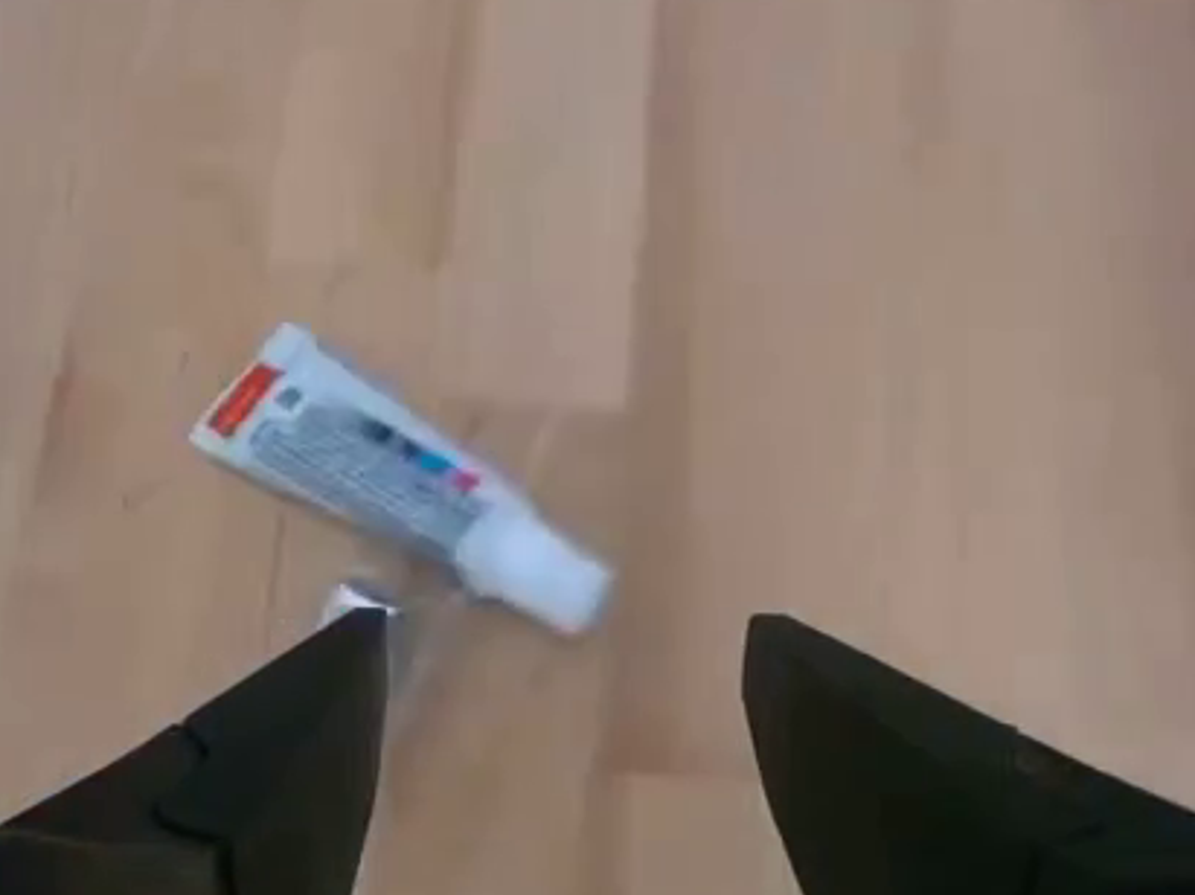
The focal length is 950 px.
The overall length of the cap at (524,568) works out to 1.2 inches.
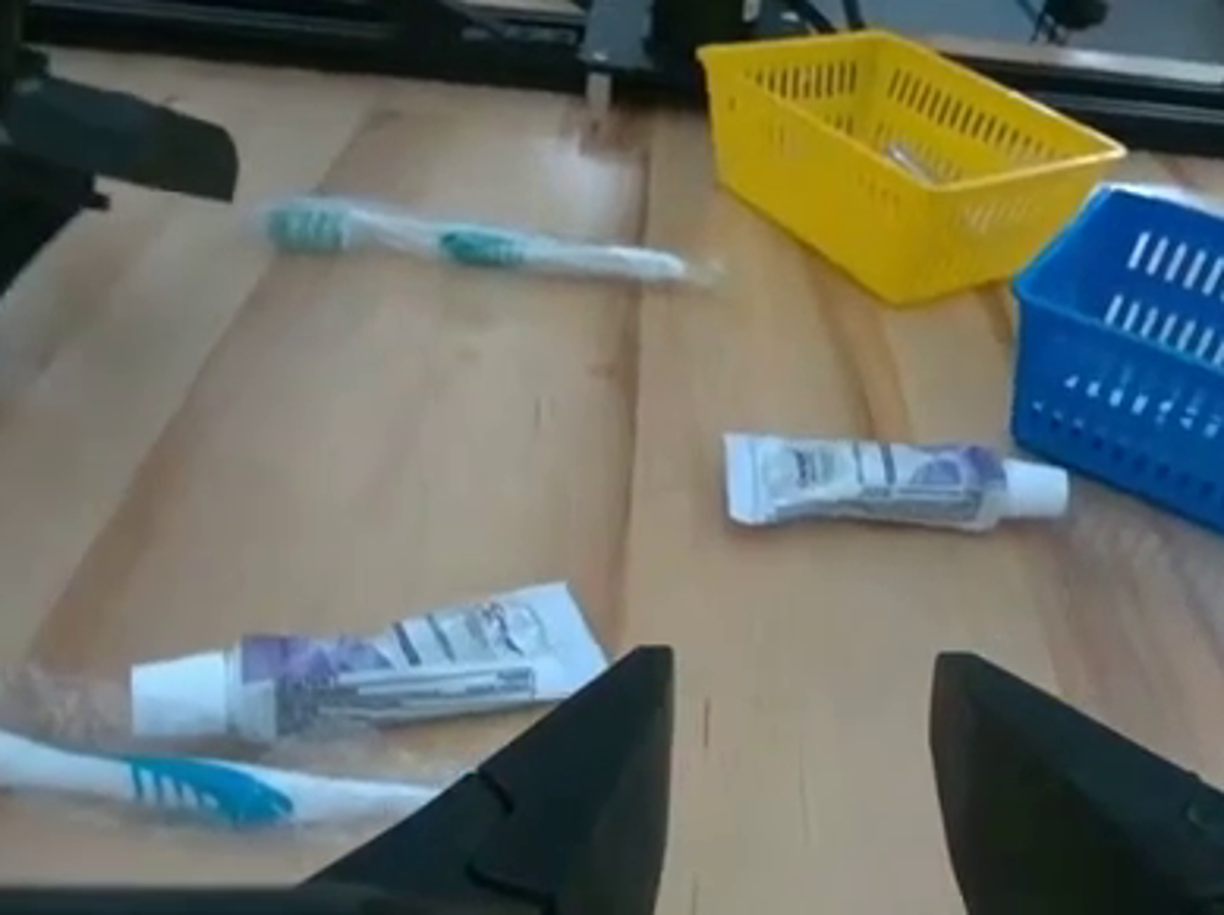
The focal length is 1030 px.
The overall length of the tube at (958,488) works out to 3.9 inches.
